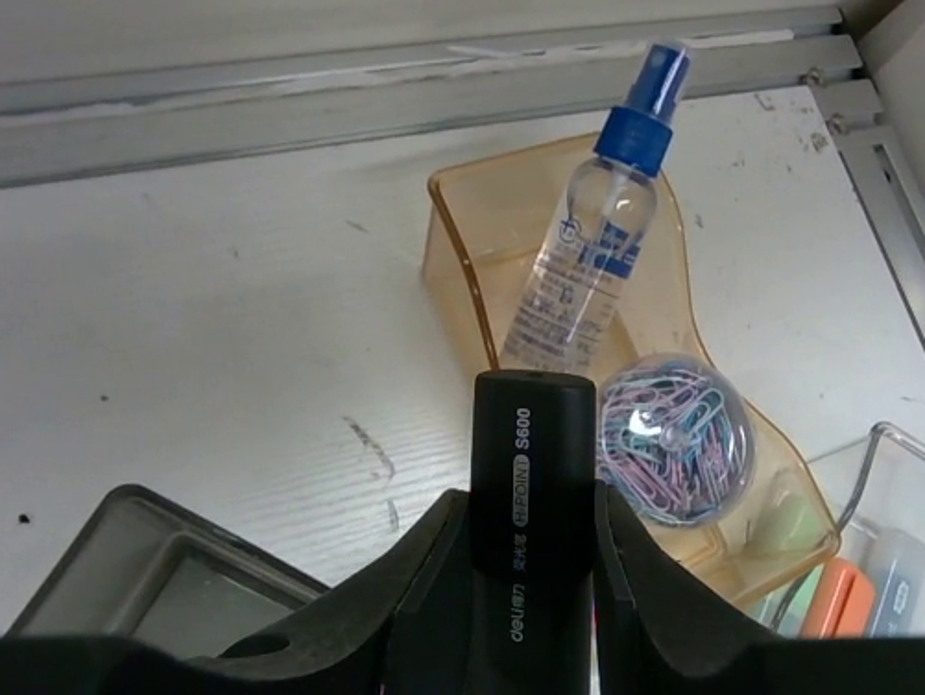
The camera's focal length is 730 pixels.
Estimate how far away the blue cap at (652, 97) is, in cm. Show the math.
Real span ≈ 3.9 cm
Edges: (624, 163), (676, 45)
Span in the image = √((676 - 624)² + (163 - 45)²) = 129 px
Distance = focal length · real span / span in the image = 730 · 3.9 / 129 = 22.1 cm
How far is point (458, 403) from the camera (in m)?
0.277
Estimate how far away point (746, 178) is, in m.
0.346
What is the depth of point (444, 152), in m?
0.304
